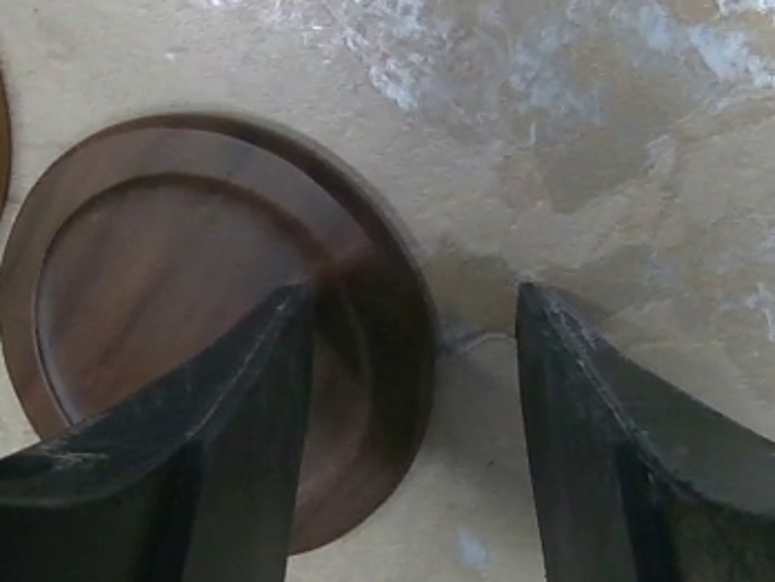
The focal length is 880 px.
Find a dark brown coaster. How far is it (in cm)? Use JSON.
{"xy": [172, 221], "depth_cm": 16.0}
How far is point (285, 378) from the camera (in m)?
0.119
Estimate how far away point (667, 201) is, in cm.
14.2
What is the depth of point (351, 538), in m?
0.175
